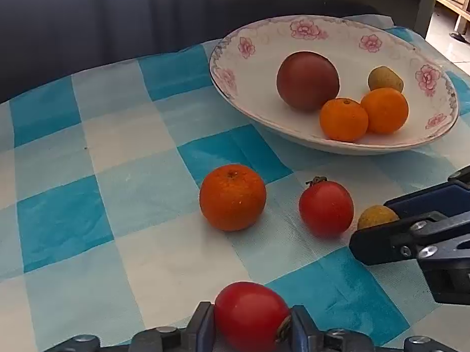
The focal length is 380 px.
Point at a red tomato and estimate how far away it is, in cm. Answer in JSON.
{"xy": [249, 313], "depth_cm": 13.7}
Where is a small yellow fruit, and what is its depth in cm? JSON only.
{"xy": [378, 210], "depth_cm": 18.1}
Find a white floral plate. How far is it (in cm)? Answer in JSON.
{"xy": [243, 65], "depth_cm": 26.9}
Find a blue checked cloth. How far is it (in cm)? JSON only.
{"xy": [31, 224], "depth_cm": 19.4}
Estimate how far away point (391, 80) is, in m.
0.248
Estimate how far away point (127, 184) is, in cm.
21.6
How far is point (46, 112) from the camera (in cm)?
24.7
